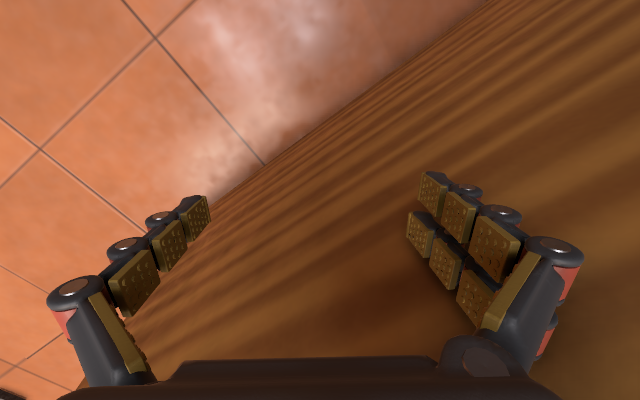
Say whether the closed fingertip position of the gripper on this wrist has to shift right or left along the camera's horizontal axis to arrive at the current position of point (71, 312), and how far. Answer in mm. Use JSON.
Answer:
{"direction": "left", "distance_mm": 76}

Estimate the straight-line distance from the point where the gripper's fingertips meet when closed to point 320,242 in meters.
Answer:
0.086

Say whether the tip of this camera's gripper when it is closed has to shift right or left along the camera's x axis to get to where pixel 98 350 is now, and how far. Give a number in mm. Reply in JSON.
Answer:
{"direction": "left", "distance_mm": 55}

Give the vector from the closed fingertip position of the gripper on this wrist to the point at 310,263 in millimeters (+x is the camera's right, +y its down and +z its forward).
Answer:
(-4, 52, 62)

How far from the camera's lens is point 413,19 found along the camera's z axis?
0.573 meters

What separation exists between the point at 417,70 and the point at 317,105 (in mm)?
239

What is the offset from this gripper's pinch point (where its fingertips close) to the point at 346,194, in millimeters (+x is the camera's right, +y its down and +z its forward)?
(34, -10, 119)

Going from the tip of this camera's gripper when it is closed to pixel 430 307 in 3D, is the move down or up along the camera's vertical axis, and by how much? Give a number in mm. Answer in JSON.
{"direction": "down", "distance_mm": 52}

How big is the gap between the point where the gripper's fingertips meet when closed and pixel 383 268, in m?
0.064

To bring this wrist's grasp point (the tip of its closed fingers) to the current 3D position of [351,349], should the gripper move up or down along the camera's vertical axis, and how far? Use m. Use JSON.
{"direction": "down", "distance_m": 0.079}

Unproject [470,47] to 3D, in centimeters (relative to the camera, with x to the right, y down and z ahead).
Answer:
(23.2, -23.5, 40.5)

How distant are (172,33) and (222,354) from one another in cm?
62.6

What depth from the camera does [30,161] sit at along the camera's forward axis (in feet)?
2.096

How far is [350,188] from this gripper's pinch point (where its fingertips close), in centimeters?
13.1

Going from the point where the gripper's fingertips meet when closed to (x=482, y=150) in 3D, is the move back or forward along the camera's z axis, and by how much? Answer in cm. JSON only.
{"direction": "forward", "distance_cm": 3.6}

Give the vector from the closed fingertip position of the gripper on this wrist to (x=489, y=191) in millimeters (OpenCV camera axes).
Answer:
(115, -9, 2)

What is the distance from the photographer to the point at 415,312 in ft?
0.457

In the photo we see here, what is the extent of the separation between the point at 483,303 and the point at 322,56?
610mm

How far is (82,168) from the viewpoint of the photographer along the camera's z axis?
2.152ft

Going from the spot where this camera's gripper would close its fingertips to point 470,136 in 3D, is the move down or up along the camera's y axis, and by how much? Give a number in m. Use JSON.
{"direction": "up", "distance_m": 0.059}
